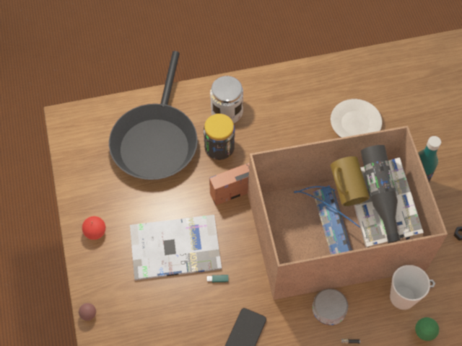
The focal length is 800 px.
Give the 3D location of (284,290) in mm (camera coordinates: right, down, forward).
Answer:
(129, 285, 1941)

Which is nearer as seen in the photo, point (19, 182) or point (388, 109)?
point (388, 109)

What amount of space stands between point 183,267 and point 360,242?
46.0 cm

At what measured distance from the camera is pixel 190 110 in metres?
2.26

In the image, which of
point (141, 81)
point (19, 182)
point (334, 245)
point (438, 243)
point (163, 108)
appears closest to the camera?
point (438, 243)

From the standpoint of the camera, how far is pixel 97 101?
2271mm

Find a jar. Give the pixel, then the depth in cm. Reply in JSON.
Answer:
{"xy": [227, 97], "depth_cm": 213.6}

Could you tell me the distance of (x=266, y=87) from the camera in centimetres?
229.7

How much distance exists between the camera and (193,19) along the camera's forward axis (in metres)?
3.61

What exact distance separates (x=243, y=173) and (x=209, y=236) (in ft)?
0.61

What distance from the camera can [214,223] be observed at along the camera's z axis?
2079 mm

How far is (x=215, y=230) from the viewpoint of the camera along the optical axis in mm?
2069

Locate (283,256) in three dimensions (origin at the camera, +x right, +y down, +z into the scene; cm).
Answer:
(13.4, 21.3, 204.2)

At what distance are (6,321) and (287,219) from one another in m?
1.35

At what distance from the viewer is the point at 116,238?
2068 mm

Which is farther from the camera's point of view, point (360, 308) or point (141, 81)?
point (141, 81)

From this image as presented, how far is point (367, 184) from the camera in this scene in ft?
6.44

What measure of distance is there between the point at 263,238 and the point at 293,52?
171.9 cm
